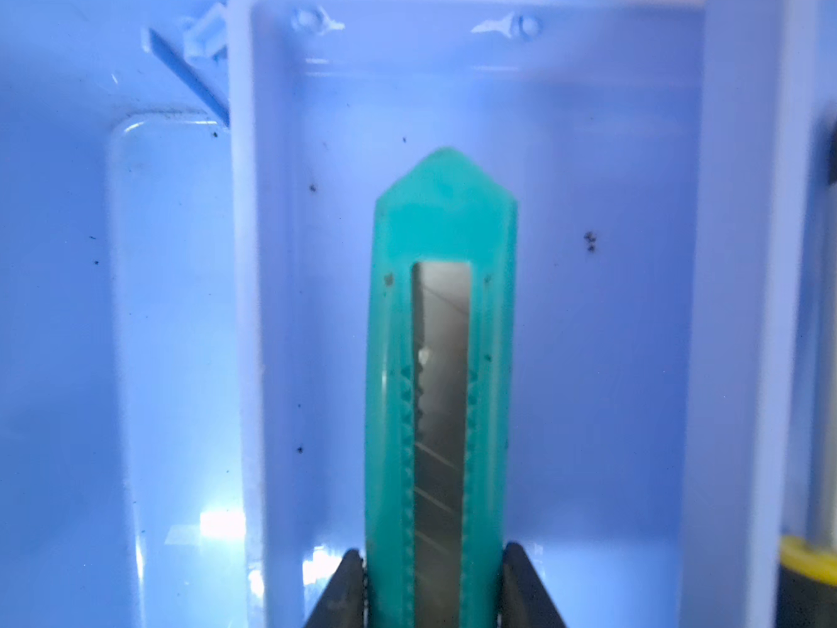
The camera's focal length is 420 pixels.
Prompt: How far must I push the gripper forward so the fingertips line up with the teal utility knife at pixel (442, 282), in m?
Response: 0.015m

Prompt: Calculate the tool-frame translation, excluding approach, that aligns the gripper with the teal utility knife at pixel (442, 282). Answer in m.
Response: right: 0.005m; up: 0.059m

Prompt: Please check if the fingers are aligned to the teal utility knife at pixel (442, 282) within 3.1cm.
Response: no

